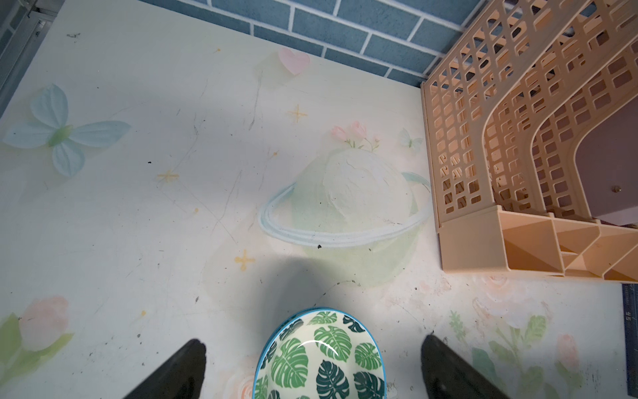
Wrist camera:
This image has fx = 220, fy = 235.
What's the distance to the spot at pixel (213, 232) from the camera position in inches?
approximately 10.6 inches
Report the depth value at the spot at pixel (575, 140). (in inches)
approximately 12.0 inches
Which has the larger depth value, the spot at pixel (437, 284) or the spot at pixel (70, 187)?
the spot at pixel (437, 284)
